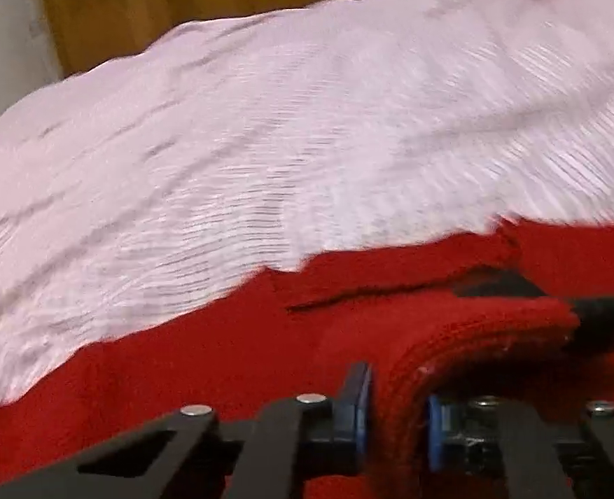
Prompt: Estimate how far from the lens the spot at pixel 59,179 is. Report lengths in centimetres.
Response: 55.5cm

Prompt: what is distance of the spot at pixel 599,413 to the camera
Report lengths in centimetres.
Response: 8.6cm

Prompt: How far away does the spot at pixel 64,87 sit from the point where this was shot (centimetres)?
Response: 117.1cm

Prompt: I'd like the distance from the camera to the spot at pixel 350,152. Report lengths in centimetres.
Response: 39.3cm

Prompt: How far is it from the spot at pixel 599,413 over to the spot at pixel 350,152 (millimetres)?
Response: 326mm

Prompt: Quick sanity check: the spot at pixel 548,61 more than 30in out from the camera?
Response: no

